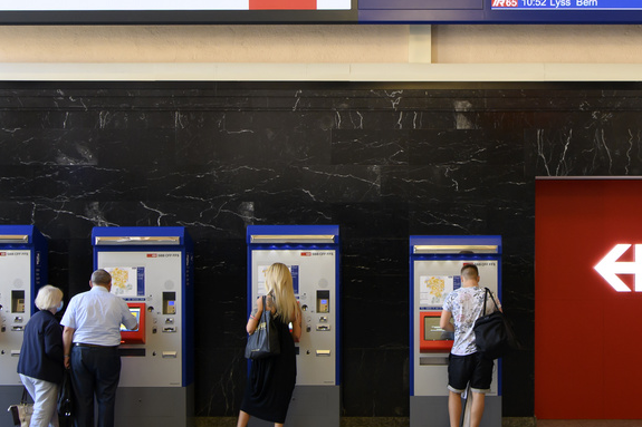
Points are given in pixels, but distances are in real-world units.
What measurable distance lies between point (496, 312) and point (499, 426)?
3.73 ft

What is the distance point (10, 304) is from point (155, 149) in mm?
1868

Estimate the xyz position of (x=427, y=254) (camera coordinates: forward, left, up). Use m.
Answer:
(8.05, -0.95, -0.36)

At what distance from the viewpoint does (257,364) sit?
7.80 meters

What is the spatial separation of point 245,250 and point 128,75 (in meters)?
1.99

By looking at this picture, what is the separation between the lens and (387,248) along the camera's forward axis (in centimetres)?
857

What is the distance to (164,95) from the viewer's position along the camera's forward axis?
8.76 metres

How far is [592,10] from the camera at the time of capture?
810 cm

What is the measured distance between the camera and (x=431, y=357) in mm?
8077

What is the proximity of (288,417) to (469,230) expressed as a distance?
93.3 inches

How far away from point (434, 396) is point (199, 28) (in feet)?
13.4

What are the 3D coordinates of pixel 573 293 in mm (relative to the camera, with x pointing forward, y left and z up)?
(8798, -2491, -794)

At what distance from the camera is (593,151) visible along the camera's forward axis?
27.6 feet

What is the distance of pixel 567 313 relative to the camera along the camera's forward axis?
880 cm

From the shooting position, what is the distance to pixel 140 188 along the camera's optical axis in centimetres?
883

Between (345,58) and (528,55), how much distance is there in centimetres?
175

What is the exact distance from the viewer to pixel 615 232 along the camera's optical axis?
8.77 meters

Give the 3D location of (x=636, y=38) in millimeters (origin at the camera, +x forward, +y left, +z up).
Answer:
(8362, -3022, 1676)
